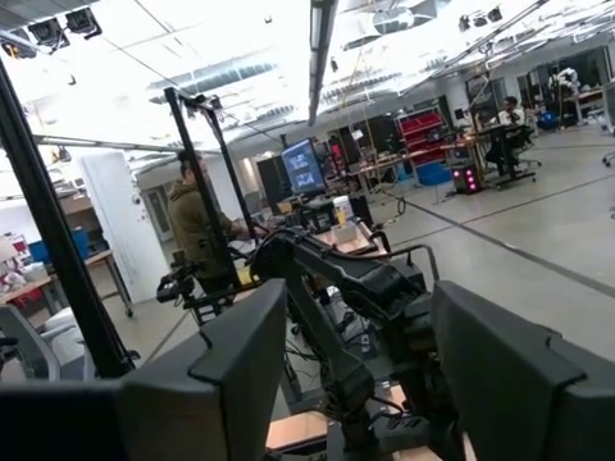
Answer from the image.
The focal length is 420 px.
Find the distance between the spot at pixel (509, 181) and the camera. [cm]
563.9 centimeters
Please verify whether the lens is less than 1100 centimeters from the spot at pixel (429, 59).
yes
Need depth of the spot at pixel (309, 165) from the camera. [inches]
130.5 inches
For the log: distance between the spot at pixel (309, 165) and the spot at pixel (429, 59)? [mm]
2951 millimeters
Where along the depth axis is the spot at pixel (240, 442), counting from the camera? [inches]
2.7 inches
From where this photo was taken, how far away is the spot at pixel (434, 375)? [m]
0.530 meters
